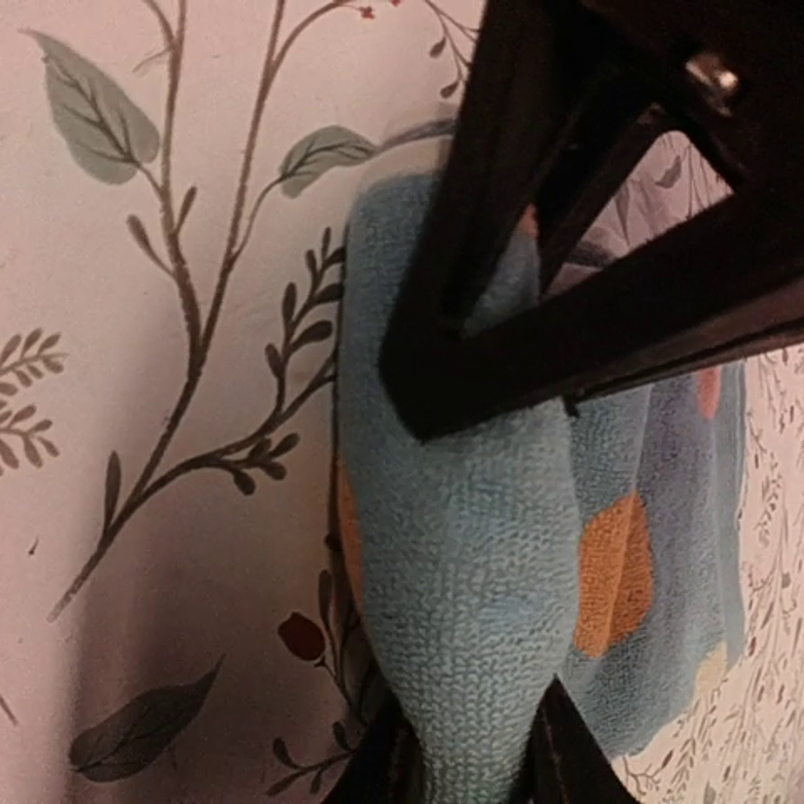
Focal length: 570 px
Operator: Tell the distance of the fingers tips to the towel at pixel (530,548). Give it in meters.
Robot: 0.037 meters
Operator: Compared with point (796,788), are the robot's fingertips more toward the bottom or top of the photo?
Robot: top
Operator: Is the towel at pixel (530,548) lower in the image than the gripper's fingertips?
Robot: no
